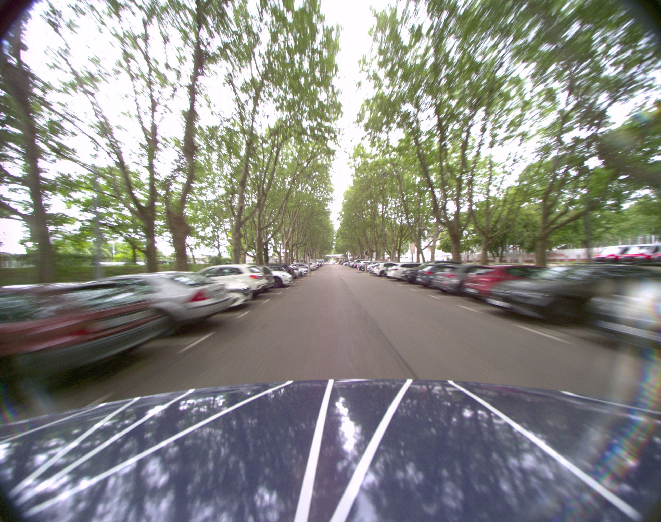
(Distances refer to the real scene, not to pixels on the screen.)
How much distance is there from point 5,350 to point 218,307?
10.1 ft

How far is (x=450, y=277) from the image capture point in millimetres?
10106

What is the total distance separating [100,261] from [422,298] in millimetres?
19298

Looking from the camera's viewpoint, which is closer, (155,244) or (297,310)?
(297,310)

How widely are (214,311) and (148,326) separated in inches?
59.6

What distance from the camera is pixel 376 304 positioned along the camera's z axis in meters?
8.84

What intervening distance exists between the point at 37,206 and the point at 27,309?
14424mm

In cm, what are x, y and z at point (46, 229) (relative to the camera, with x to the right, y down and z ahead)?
(-1473, -174, 1197)

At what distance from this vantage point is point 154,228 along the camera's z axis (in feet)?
63.1

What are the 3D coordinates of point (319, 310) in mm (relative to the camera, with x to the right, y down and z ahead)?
(-416, 1617, 8101)

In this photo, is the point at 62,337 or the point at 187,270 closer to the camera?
the point at 62,337

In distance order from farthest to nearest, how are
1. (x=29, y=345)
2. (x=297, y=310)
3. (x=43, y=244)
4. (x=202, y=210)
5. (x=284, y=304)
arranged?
(x=202, y=210), (x=43, y=244), (x=284, y=304), (x=297, y=310), (x=29, y=345)

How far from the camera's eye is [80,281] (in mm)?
16795

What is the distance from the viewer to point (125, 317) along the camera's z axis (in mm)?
3584

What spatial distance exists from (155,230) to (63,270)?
652cm

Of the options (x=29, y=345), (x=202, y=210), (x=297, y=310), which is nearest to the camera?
(x=29, y=345)

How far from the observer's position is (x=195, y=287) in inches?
230

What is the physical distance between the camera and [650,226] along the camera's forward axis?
34423 millimetres

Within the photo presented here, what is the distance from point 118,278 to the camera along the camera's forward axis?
64.1ft

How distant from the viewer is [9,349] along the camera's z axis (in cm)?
275

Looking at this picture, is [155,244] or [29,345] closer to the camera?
[29,345]

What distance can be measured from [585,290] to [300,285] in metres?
14.4

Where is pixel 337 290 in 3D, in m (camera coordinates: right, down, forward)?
(0.30, 1.54, 13.10)
